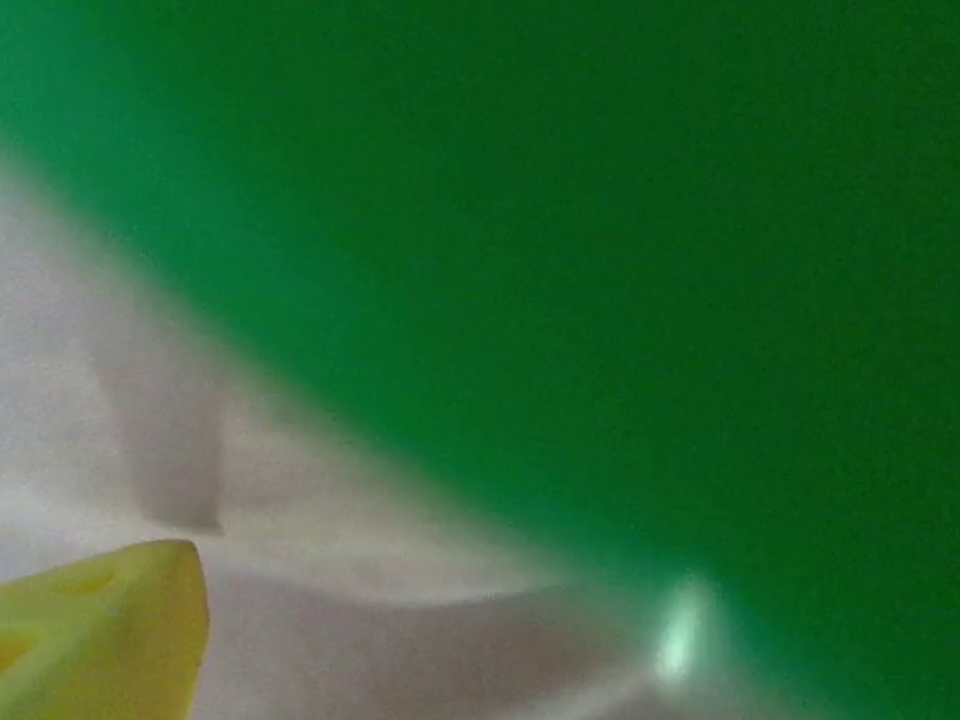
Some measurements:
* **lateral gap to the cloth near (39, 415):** left: 7 cm
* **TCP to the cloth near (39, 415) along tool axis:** 4 cm
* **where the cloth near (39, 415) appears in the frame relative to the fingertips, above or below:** above
